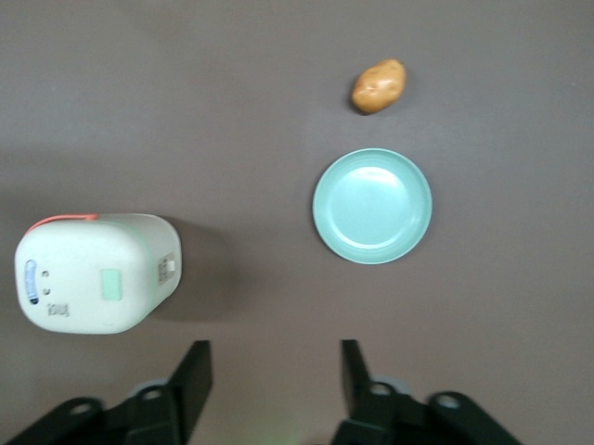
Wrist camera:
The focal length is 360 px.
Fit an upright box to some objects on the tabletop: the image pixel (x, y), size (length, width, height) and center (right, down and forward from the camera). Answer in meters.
white plastic appliance: [96, 273], [0.178, 0.161, 0.183], [-0.292, 0.063, 0.576] m
turquoise plate: [371, 206], [0.195, 0.194, 0.019], [0.129, -0.027, 0.620] m

